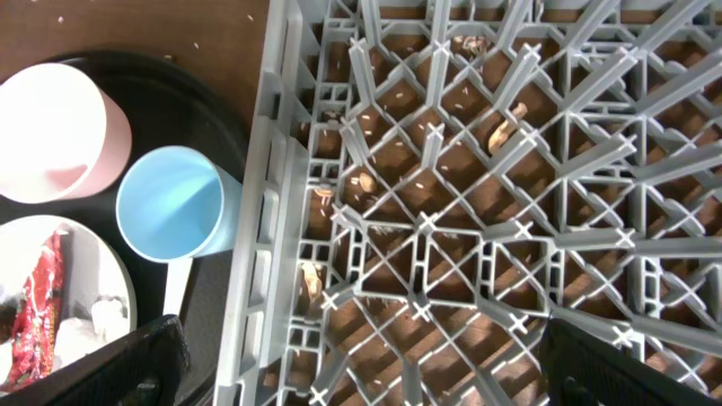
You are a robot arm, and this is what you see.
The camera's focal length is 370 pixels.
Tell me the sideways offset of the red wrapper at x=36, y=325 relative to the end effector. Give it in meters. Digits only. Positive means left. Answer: 0.278
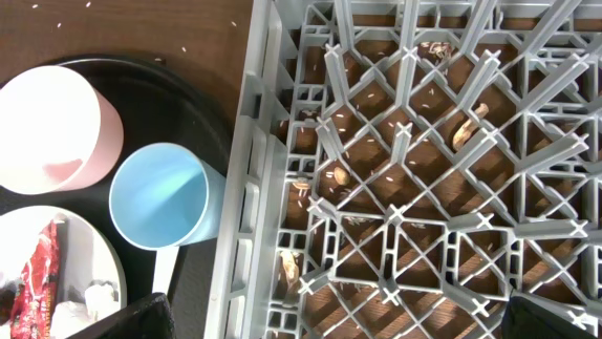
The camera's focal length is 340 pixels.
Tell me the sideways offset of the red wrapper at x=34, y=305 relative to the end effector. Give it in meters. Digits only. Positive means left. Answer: 0.278
